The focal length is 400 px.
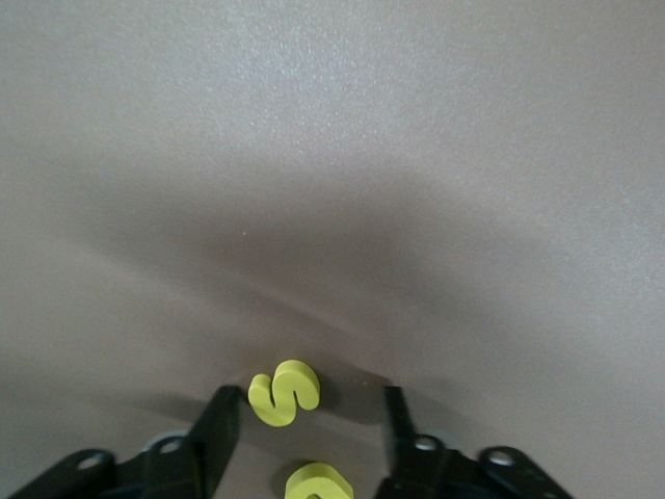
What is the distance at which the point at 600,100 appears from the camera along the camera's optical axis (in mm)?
130

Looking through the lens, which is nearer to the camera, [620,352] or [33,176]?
[33,176]

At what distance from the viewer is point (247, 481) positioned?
0.16 m

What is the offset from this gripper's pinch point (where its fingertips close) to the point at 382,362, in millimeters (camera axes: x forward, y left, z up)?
(-14, -28, 22)

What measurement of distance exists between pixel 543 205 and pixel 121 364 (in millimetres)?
162

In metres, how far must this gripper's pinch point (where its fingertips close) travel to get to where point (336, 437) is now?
0.02

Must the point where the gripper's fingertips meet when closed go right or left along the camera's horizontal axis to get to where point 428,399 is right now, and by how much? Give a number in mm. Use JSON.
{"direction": "right", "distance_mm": 46}

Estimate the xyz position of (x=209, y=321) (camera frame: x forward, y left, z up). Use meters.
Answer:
(0.145, 0.045, -0.024)

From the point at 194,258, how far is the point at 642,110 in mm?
157

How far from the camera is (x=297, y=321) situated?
0.15m

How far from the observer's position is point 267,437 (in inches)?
6.20

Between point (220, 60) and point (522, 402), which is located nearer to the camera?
point (220, 60)

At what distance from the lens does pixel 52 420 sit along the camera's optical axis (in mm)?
153

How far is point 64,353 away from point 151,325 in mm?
34

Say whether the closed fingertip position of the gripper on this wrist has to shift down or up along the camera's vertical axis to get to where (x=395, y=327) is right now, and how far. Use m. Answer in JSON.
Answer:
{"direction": "up", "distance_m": 0.035}

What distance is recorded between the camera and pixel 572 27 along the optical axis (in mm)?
124

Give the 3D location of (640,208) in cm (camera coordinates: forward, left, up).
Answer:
(13.9, -10.6, 1.6)

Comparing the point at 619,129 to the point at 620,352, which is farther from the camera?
the point at 620,352

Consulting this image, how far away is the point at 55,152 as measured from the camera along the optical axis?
12.9 cm

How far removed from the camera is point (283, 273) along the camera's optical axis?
0.14m

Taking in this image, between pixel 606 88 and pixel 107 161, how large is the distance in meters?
0.16

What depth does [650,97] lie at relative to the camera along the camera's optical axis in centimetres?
13.0

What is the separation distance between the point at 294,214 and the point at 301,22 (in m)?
0.06

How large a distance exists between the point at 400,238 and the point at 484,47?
6.6 cm

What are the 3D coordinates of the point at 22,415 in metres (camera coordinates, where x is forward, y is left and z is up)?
(0.152, 0.119, -0.061)
